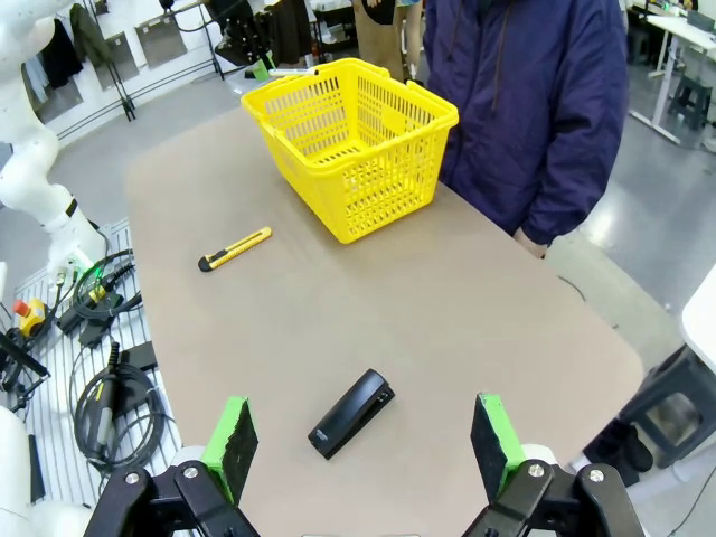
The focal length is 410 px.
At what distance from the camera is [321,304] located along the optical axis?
1.987 feet

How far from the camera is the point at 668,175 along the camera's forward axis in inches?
81.45

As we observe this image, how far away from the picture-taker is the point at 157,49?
3268 mm

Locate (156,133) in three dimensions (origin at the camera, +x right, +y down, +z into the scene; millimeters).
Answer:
(-1712, -1222, 3000)

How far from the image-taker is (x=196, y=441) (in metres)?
0.484

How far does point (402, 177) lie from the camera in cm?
61.3

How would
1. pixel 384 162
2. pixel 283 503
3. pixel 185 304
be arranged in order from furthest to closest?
pixel 185 304
pixel 384 162
pixel 283 503

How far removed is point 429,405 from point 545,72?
0.564 m

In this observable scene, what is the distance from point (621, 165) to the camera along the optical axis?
2.166m

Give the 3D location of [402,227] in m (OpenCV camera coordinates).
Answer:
(0.075, -0.086, 0.689)

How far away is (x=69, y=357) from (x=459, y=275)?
34.03 inches

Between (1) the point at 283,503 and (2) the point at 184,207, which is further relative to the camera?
(2) the point at 184,207

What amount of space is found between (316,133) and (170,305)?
1.504 feet

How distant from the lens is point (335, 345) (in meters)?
0.558

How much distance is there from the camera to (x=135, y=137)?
305.3 centimetres

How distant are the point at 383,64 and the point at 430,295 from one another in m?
1.921

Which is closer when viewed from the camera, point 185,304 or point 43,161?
point 185,304

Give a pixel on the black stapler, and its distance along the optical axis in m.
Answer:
(352,413), 0.446 m
